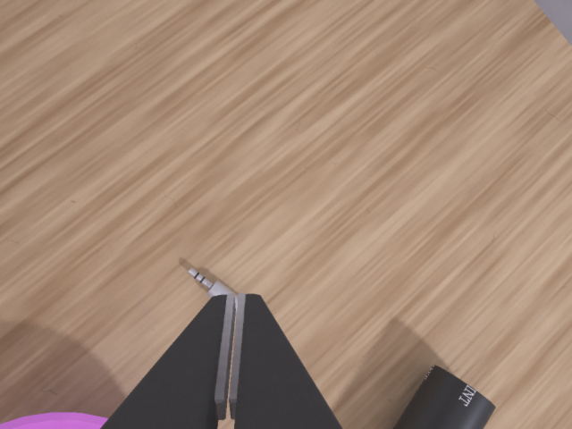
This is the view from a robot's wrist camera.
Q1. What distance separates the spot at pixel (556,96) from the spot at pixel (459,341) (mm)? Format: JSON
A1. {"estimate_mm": 157}

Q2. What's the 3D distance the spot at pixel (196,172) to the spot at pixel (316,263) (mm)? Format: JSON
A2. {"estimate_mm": 78}

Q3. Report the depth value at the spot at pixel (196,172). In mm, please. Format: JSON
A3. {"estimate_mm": 226}

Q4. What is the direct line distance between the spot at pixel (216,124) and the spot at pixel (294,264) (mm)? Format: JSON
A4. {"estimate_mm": 84}

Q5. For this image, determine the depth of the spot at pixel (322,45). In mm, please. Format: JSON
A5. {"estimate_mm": 244}

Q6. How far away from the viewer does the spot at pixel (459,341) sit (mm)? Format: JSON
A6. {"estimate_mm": 237}

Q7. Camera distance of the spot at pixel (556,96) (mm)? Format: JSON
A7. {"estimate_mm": 263}

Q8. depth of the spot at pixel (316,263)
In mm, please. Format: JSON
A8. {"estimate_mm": 230}

